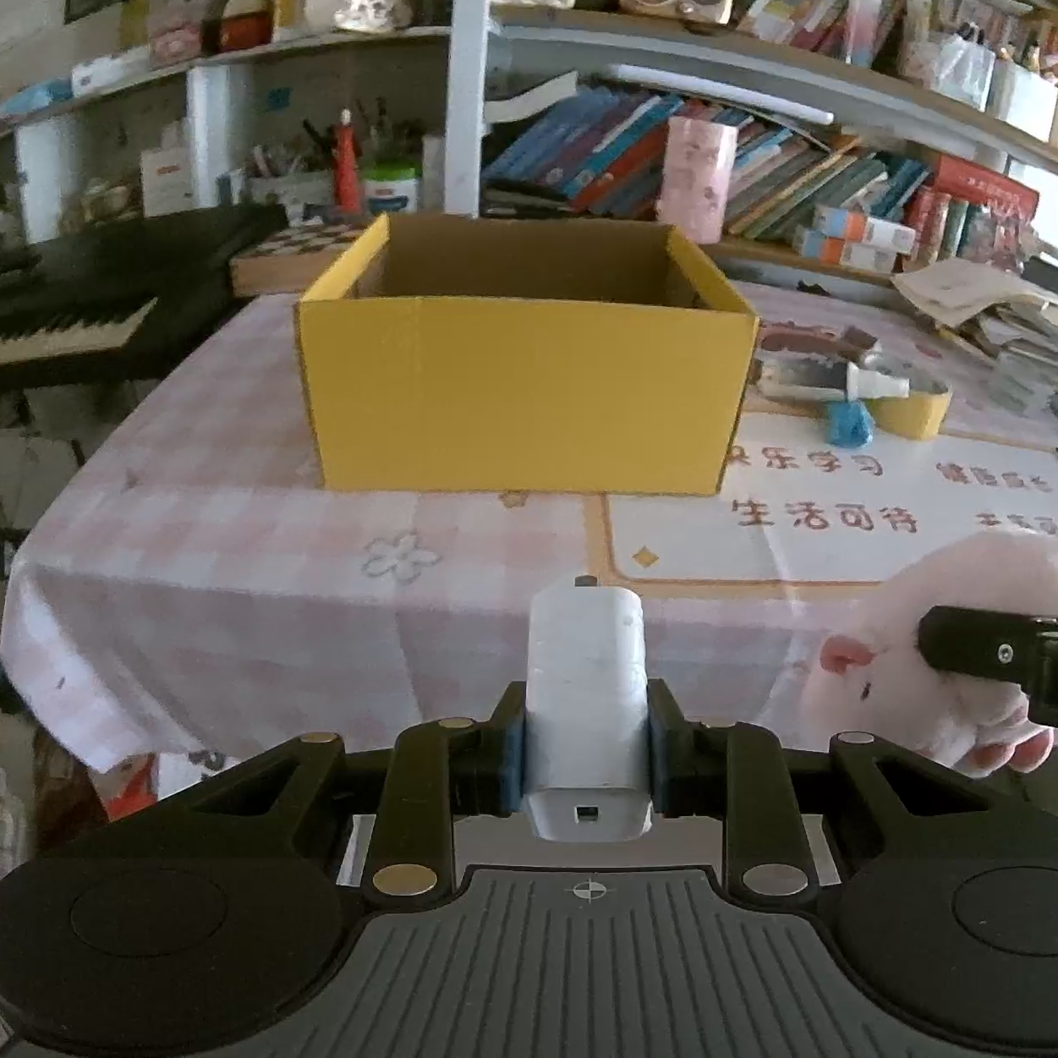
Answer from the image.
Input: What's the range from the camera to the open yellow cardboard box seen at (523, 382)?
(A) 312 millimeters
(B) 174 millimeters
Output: (A)
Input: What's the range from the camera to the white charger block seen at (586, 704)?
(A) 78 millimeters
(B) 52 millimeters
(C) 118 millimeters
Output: (C)
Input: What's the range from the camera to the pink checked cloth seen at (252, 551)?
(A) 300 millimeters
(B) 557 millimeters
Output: (A)
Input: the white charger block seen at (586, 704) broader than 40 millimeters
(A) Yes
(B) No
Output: (B)
